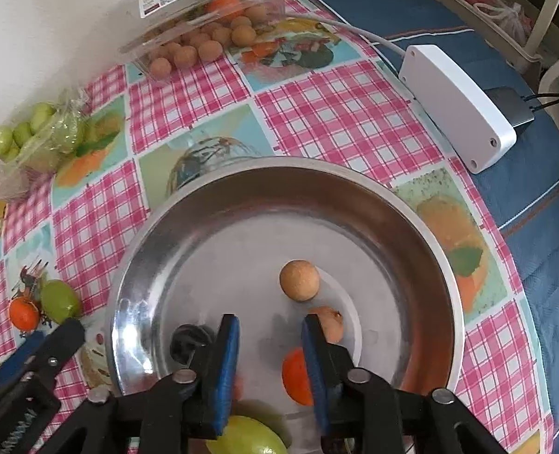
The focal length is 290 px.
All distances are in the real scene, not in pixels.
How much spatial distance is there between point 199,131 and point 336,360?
8.71 inches

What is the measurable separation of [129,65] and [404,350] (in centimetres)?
43.8

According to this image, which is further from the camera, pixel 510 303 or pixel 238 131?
pixel 238 131

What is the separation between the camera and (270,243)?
0.202 m

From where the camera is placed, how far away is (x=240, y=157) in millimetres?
227

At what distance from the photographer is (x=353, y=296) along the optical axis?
18.4cm

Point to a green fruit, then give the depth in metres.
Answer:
(248, 445), 0.134 metres

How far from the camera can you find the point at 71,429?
4.4 centimetres

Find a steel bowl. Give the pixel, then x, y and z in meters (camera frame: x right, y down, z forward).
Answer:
(362,191), at (0.052, -0.023, 0.174)

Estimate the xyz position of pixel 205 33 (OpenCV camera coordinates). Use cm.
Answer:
(-7.7, -21.4, 25.2)

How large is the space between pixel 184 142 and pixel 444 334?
0.251 m

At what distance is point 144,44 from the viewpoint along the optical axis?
20.2cm

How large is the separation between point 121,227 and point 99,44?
27.9cm

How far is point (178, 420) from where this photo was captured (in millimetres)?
55

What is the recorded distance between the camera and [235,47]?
27.1cm

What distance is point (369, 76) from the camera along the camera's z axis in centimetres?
23.5

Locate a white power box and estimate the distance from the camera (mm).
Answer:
[459, 108], 179 mm

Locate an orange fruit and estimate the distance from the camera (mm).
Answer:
[296, 378], 145 mm

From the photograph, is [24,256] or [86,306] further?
[24,256]

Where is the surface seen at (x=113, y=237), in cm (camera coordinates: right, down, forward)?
(-14.8, 0.7, 22.4)
